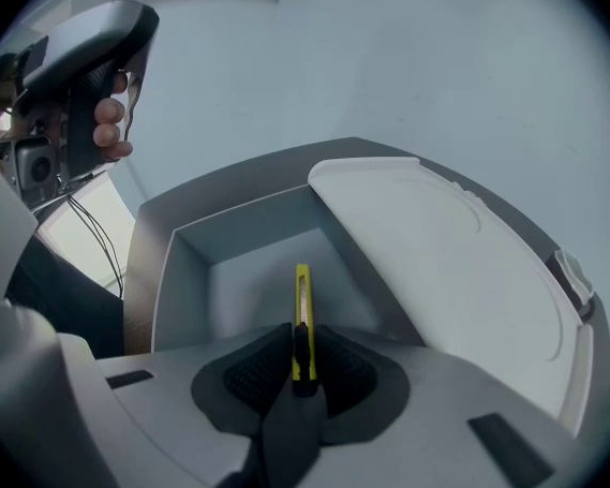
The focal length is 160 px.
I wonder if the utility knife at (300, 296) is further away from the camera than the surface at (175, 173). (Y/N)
N

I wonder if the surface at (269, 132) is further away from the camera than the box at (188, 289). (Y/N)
Y

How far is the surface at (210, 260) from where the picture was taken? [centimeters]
16.1 cm or so.

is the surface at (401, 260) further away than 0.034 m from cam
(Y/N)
Y

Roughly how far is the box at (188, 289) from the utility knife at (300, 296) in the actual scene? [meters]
About 0.094 m apart.

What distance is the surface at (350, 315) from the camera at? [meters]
Roughly 0.125 m from the viewpoint.

